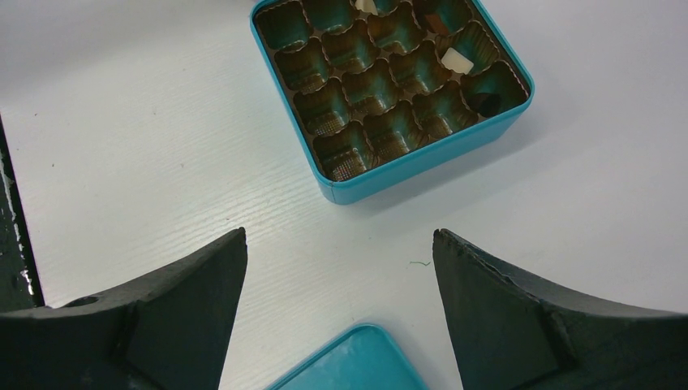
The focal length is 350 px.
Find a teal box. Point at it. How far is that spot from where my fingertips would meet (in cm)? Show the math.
Where the fingertips would meet: at (338, 235), depth ≈ 15.0 cm
Teal box: at (395, 110), depth ≈ 28.7 cm
Forward = object depth − fingertip depth = 28.7 − 15.0 = 13.7 cm
Right of the fingertips ≈ 4.5 cm
Down from the fingertips ≈ -8.7 cm
Straight-line distance = √(forward² + right² + down²) = √(13.7² + 4.5² + (-8.7)²) = 16.8 cm
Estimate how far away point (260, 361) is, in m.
0.280
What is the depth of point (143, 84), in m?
0.350
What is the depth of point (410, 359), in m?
0.275
